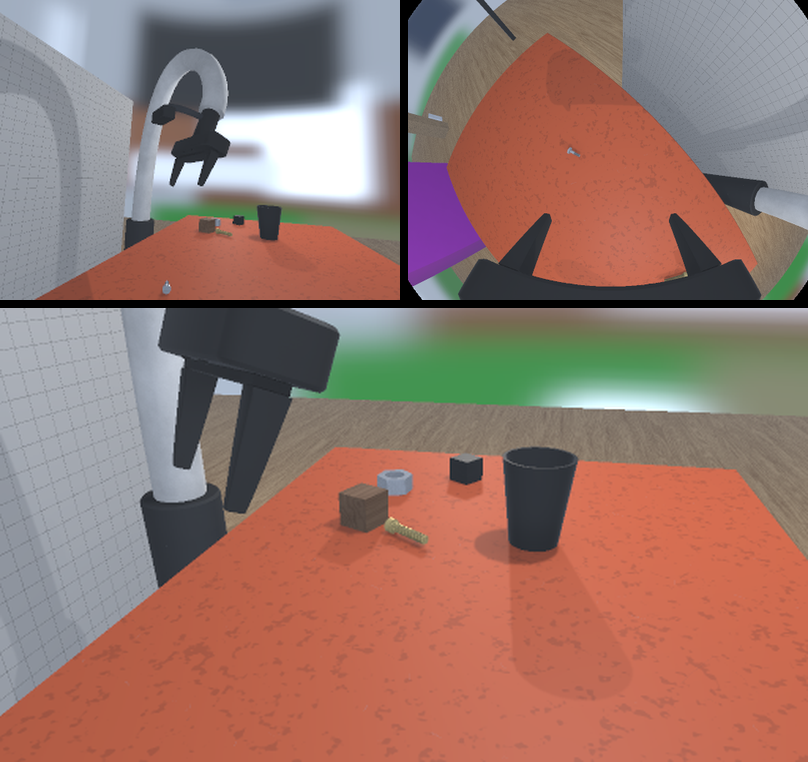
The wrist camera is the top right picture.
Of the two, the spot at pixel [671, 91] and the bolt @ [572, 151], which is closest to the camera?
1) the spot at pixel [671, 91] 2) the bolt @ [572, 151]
2
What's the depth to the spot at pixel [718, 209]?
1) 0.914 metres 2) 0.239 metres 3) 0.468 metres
2
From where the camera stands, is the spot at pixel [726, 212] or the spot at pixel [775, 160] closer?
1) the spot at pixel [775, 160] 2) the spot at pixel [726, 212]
2
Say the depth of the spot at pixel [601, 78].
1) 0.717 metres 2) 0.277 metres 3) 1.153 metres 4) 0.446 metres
2
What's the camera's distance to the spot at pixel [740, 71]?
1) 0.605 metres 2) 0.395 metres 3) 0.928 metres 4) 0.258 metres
4
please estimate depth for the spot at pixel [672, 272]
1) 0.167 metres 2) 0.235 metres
2
